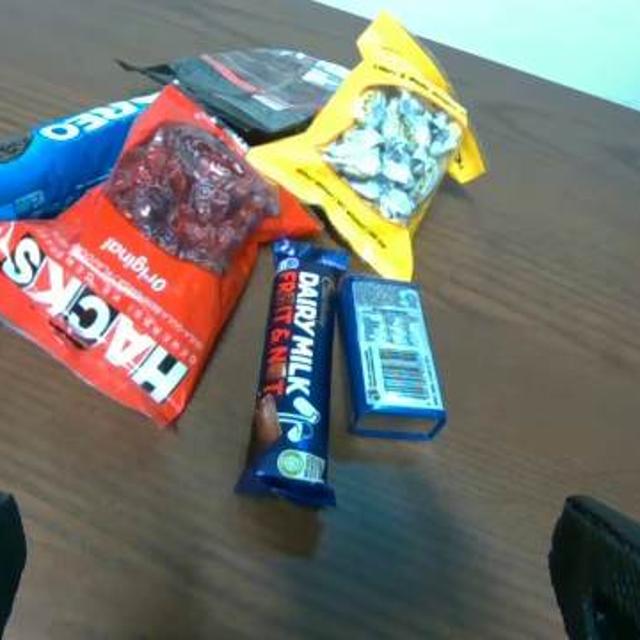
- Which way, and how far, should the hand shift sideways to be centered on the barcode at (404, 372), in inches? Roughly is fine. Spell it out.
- Two inches to the right
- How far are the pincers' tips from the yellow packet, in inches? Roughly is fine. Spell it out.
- Ten inches
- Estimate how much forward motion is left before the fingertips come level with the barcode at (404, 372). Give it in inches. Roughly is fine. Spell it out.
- Six inches
